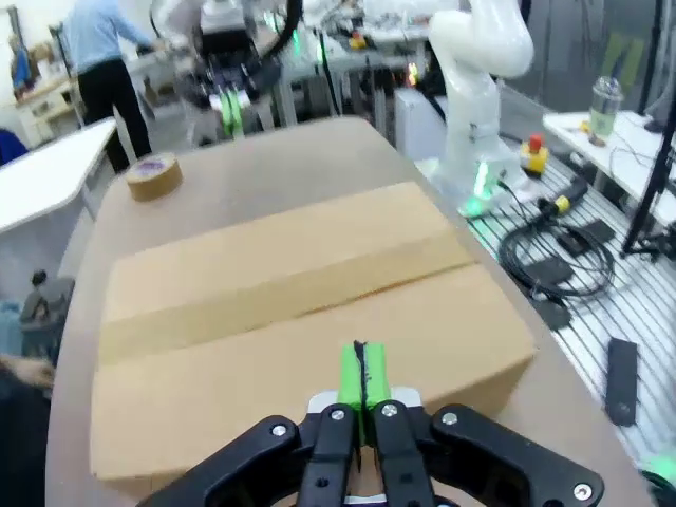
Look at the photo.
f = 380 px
If I'm looking through this camera, how far away is the spot at x=379, y=61, in centimeters? Just the number.
Answer: 207.5
Quick sanity check: the tape roll at x=154, y=177 more than 30 centimetres out from the camera? Return a boolean.
Answer: True
How far is the box at x=307, y=307 from where the picture was taken, in centimeters? Just the number.
Answer: 31.1
Figure out whether the spot at x=343, y=283 or the spot at x=236, y=186 is nearer the camera.
Answer: spot at x=343, y=283
What's the distance from my viewpoint to the spot at x=401, y=104, in centimeters? Just the number.
Answer: 204.7
How much depth separates the spot at x=271, y=346 from the spot at x=432, y=139, in centimeters? Just the number.
Answer: 186.6
